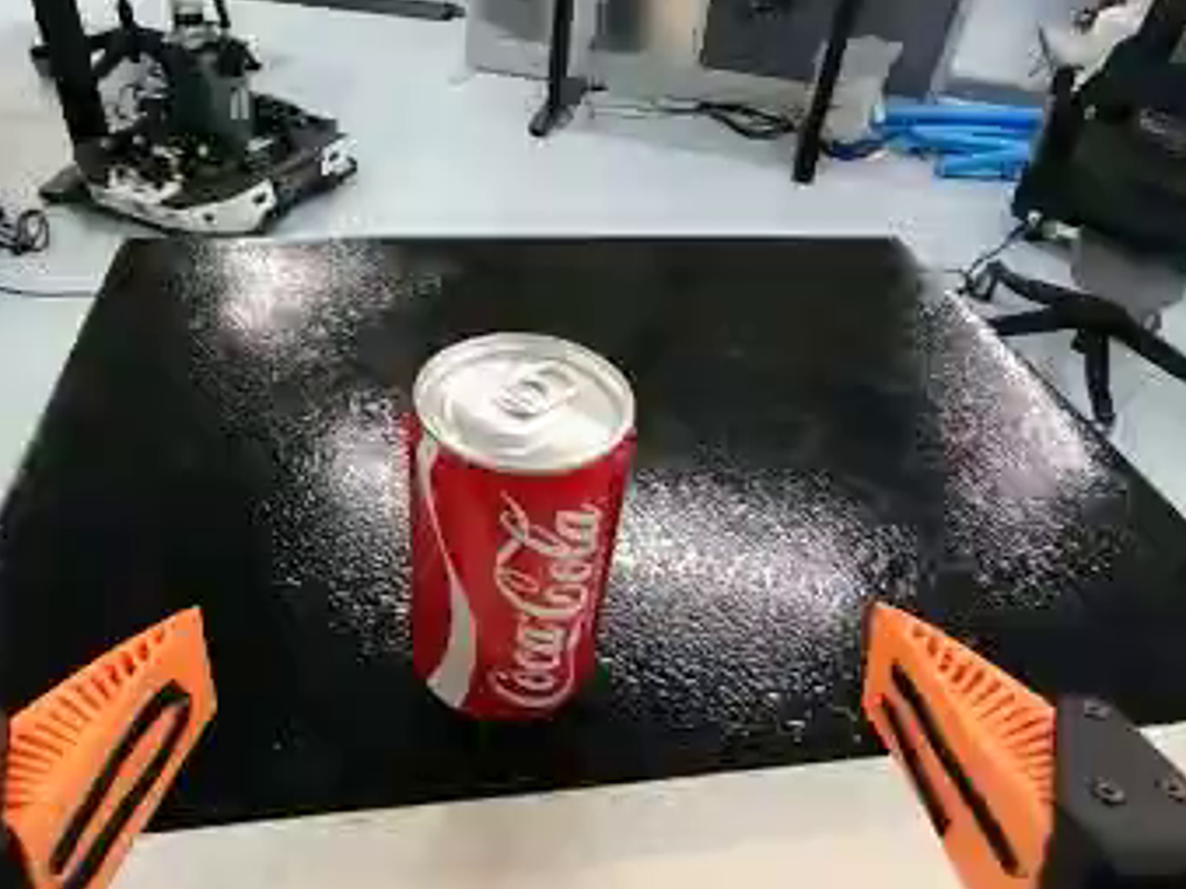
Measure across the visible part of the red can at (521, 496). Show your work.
Real span ≈ 11.2 cm
Edges: (521, 334), (521, 715)
Span in pixels = 715 − 334 = 381 px
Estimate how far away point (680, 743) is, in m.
0.252
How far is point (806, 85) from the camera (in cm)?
290.2
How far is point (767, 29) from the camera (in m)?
2.835
